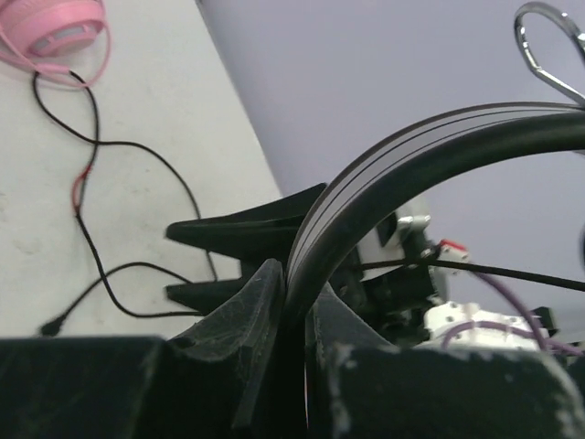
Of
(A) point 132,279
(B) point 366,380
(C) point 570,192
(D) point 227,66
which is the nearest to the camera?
(B) point 366,380

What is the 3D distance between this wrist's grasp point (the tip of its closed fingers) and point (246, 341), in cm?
7.6

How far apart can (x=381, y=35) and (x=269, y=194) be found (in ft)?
1.23

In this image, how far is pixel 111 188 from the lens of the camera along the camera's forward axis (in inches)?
20.40

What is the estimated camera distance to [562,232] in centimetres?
71.5

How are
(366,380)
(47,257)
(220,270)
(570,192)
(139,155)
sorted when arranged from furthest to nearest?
(570,192) > (220,270) > (139,155) > (47,257) > (366,380)

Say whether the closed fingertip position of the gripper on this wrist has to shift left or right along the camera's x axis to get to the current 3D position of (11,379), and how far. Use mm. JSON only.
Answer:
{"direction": "left", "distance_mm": 24}

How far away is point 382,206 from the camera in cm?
8.4

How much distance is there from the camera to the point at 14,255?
1.324 ft

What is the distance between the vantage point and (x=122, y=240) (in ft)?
1.68

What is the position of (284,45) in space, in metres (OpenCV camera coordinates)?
(-0.015, -0.356, 0.812)

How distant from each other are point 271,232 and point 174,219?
343 millimetres

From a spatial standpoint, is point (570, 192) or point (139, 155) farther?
point (570, 192)

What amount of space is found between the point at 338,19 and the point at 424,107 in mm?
235

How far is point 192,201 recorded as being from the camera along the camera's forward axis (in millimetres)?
634

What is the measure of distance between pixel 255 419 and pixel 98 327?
0.45 meters

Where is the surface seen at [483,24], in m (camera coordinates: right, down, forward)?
(0.327, -0.334, 0.663)

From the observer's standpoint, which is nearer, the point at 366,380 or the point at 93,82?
the point at 366,380

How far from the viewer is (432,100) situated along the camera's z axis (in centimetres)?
73.2

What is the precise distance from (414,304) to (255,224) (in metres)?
0.14

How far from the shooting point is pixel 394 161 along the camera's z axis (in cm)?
9.3

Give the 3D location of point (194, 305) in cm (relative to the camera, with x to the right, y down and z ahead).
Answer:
(-6.3, 5.5, 25.5)

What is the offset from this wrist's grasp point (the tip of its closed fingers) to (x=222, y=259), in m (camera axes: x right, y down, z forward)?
(-0.115, 0.047, 0.506)

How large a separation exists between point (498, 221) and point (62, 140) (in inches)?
28.98

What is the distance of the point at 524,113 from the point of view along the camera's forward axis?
91 mm

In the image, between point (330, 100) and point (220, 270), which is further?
point (330, 100)

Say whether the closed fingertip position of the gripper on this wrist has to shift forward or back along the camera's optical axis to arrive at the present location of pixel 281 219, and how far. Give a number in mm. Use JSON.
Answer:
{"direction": "forward", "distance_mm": 140}
